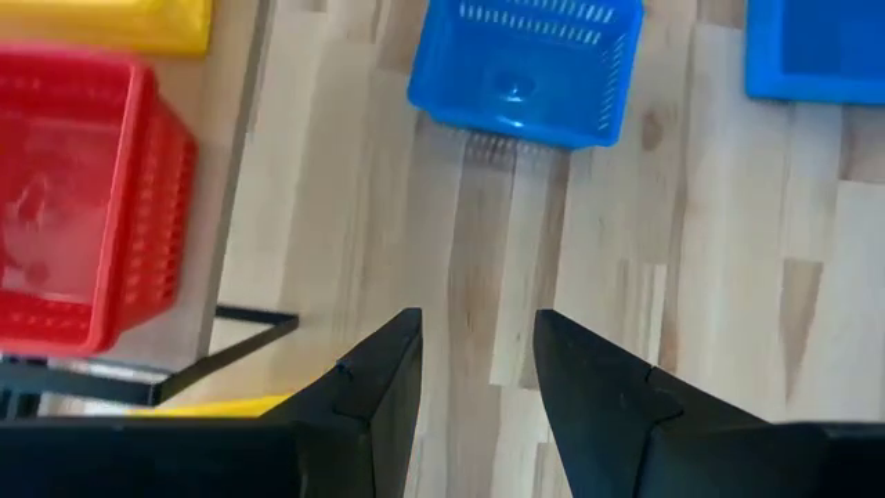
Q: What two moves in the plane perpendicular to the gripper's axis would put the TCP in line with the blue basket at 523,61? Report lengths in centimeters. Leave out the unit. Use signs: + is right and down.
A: 5.5, -7.9
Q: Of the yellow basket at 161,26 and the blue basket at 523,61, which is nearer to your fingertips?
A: yellow basket
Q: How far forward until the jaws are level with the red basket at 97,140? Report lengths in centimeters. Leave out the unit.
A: 13.7
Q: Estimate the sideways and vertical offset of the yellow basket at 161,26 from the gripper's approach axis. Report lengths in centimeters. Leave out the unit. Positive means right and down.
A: -14.8, -8.5
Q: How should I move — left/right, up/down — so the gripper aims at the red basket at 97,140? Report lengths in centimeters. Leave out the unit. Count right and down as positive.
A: -19.0, -3.2
